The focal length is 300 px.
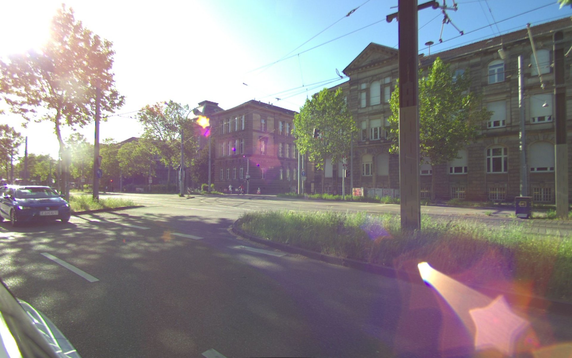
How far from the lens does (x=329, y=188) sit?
44229 mm

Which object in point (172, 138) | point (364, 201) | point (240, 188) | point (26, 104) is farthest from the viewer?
point (172, 138)

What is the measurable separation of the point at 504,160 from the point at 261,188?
38.7m

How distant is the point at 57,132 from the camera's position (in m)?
21.0

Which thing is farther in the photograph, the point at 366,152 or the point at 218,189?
the point at 218,189

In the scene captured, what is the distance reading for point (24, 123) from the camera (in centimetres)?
2020

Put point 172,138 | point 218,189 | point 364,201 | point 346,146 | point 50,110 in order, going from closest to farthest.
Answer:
point 50,110
point 364,201
point 346,146
point 172,138
point 218,189

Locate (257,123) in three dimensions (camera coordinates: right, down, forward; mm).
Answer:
(-4744, -10187, 57706)

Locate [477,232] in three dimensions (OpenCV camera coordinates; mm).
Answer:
(3781, 1023, 5736)

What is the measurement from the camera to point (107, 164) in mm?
72929

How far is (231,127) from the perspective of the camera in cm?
5977

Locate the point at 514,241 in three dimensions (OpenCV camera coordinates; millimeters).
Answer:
(4357, 1148, 5569)

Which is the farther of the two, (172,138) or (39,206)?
(172,138)

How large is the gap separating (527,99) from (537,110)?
1.33 m

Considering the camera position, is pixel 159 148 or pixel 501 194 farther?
pixel 159 148

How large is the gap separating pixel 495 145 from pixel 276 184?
126ft

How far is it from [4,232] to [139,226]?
4.03m

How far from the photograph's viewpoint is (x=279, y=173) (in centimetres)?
6308

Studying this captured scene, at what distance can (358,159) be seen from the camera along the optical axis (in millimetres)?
39616

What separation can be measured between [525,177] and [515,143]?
3341 millimetres

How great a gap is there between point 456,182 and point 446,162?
6981 millimetres

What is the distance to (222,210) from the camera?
53.9ft

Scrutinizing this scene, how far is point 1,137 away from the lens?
163 feet
